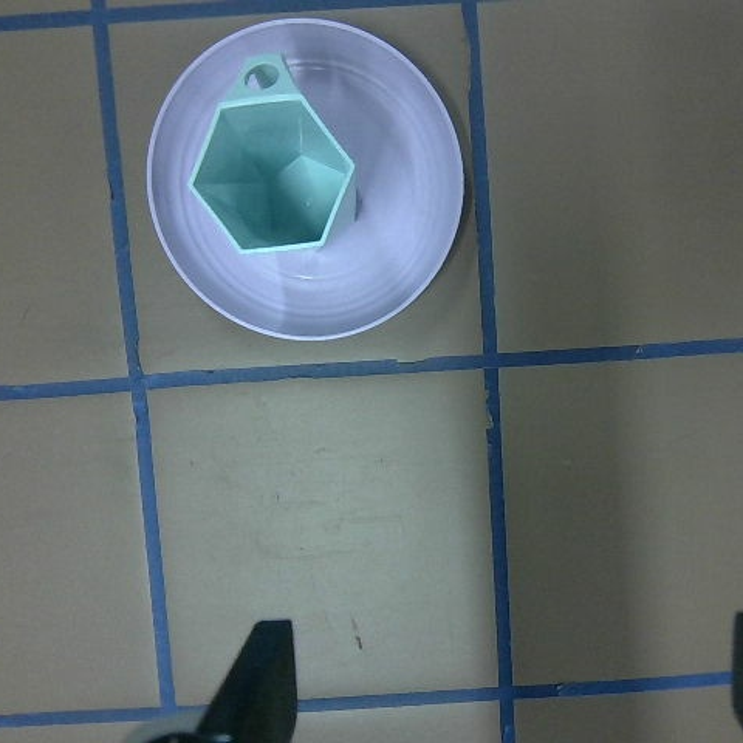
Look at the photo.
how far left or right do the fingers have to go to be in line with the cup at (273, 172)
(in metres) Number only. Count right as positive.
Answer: -0.132
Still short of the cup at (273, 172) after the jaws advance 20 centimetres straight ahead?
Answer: Yes
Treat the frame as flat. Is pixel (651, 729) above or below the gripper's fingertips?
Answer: Below
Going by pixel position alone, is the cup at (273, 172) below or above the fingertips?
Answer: Above
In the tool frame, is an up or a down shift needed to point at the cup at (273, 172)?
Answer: up
